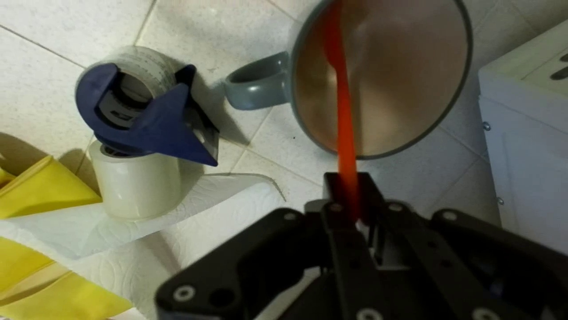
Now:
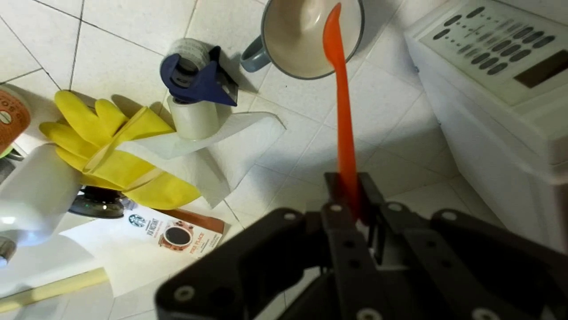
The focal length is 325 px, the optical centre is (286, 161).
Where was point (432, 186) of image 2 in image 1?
hidden
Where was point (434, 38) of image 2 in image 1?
[553, 77]
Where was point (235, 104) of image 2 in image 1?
[214, 162]
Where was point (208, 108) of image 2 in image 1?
[165, 166]
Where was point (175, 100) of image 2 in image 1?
[104, 149]
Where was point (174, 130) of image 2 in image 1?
[99, 199]
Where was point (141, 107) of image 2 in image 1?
[43, 157]
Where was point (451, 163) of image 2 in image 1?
hidden
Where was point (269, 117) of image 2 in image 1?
[263, 182]
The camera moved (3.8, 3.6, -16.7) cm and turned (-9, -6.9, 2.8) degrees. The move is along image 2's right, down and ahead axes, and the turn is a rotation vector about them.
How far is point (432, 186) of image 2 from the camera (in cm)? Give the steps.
In image 1: hidden, so can't triangulate
Depth ≈ 58.7 cm
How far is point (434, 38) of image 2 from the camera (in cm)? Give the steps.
In image 1: (553, 77)
Lens distortion: small
With the camera's turn undone = (553, 77) rotated by (9, 6.9, -2.8) degrees = (640, -12)
Disparity in x = 640 - 434 = 206 px
Pixels from centre = 640 - 286 = 354 px
Depth = (focal length * move right - pixels from centre * move ahead) / disparity = (325 * 3.8 - 354 * (-16.7)) / 206 = (1235 - (-5911.8)) / 206 = 7146.8 / 206 = 34.7 cm
